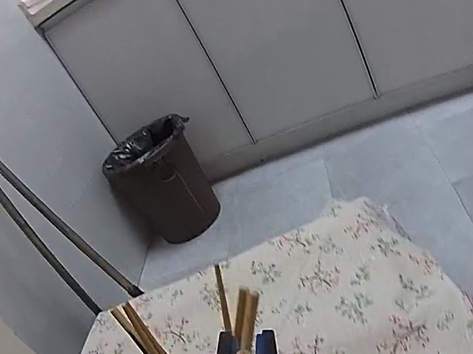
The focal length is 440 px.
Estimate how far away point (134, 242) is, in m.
1.306
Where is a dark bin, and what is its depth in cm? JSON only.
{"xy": [156, 170], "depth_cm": 114.9}
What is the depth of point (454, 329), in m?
0.445
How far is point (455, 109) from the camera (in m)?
1.199
